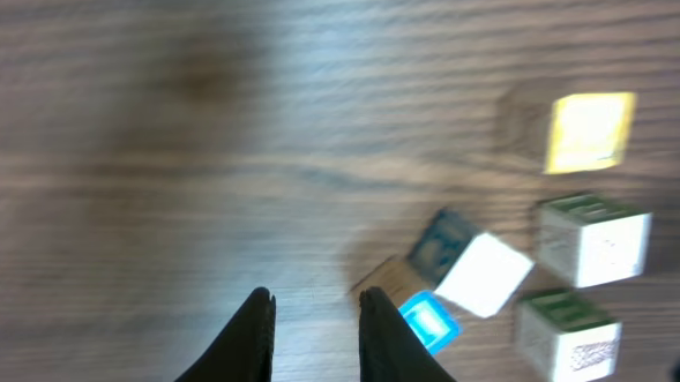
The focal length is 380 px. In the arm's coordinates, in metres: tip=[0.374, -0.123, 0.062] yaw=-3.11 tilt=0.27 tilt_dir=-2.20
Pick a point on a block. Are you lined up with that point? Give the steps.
Block: pixel (593, 227)
Where the gripper would land: (283, 214)
Gap right in the image: about 0.127 m
Gap up in the image: about -0.002 m
Image right, in the arm's axes = (cos(yaw), sin(yaw)) = (cos(-3.11), sin(-3.11)) = (-1.000, -0.032)
Image up, in the arm's axes = (-sin(yaw), cos(yaw)) = (0.032, -1.000)
Move = gap right * image right + gap up * image up = 0.127 * (-1.000, -0.032) + (-0.002) * (0.032, -1.000) = (-0.127, -0.002) m
Goal = tip + move = (0.374, -0.123) + (-0.127, -0.002) = (0.247, -0.125) m
Length of the move = sqrt((-0.127)^2 + (-0.002)^2) = 0.127 m
Lined up (within 0.02 m)? 0.127 >= 0.02, so no
